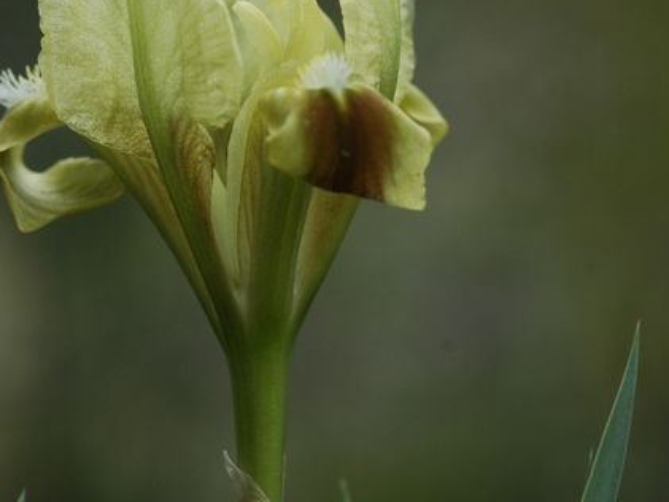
Camera-to-fall petal located at x=348, y=143 range?
0.194 meters from the camera.
